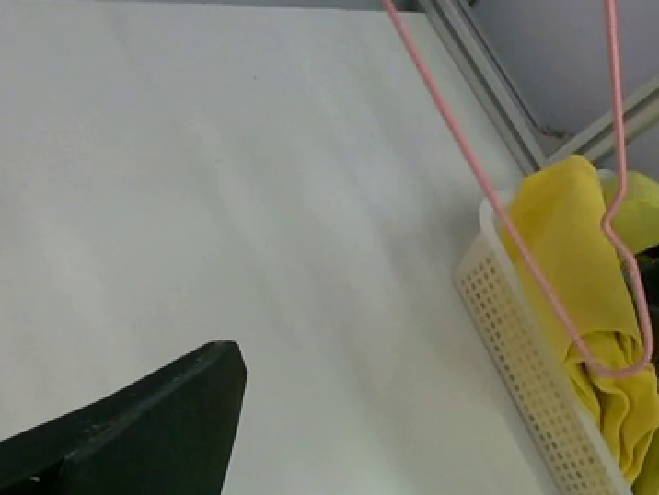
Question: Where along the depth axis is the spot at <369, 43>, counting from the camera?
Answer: 83.5 cm

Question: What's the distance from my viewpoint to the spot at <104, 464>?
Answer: 9.8 cm

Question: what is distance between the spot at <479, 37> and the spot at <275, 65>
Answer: 30.0 cm

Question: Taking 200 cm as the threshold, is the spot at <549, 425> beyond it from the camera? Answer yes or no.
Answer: no

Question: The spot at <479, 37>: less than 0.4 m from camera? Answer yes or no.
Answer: no

